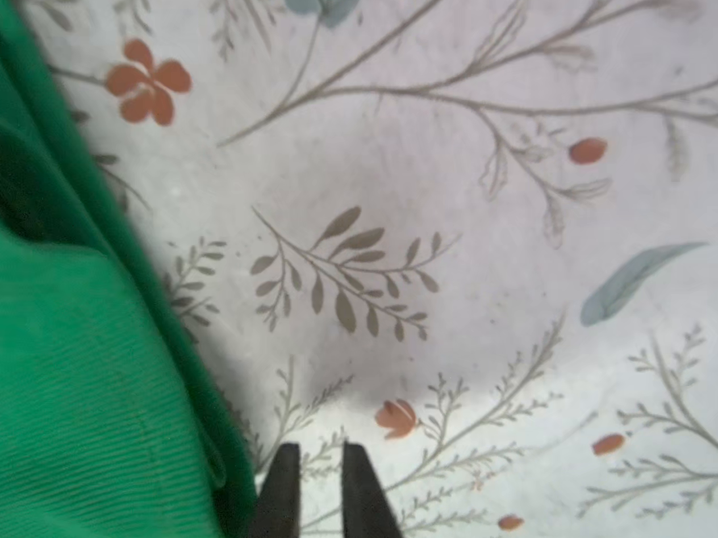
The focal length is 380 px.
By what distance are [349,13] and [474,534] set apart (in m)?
0.143

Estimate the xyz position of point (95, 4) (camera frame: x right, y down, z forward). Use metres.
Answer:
(-0.059, -0.055, 0.077)

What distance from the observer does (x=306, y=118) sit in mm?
87

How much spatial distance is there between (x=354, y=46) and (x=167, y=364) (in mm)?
86

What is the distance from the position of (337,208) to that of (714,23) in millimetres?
87

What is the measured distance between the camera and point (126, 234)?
0.092m

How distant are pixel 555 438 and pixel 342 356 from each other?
0.213 feet

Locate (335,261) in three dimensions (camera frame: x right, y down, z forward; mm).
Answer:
(-6, -2, 98)

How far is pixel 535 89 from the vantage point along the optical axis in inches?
3.45

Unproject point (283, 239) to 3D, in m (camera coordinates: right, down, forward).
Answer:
(-0.020, -0.007, 0.095)

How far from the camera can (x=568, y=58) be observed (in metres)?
0.086

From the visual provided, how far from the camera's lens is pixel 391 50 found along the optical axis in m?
0.083

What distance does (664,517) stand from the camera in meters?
0.126

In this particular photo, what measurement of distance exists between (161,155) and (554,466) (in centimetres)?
13.5

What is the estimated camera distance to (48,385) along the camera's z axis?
0.098 m

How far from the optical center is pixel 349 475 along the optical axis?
0.083 metres

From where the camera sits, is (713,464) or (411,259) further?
(713,464)

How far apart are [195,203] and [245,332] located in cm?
3.5

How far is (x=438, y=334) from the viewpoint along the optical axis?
10.5cm

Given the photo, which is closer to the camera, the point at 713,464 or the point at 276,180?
the point at 276,180

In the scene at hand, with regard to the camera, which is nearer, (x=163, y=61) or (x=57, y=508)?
(x=163, y=61)
